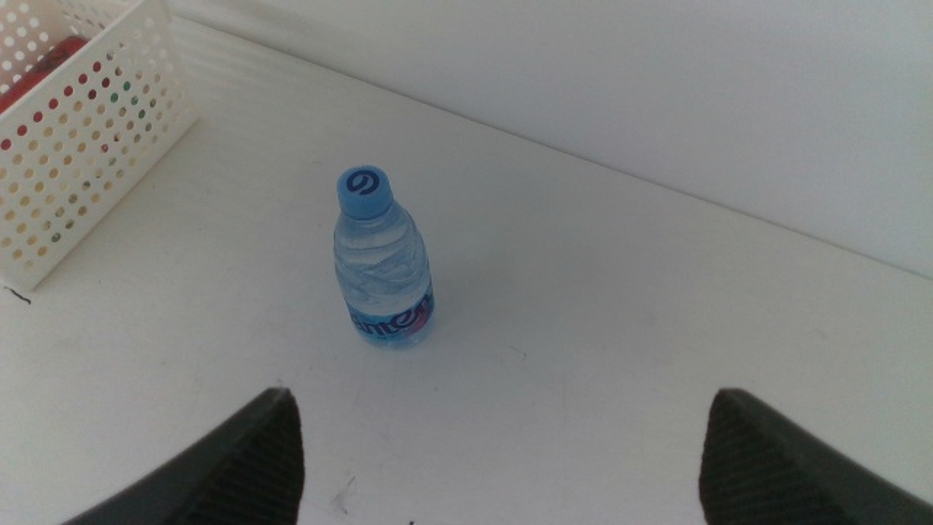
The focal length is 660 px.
From the lens, the blue cap at column 365, row 191 is about 39 cm away.
Moving straight along its axis, the tool tip reaches the level of the bottle at column 381, row 255 after 30 cm.
I need to move sideways to line up with the blue cap at column 365, row 191, and the move is 7 cm left.
Relative to the end effector, the bottle at column 381, row 255 falls on the left.
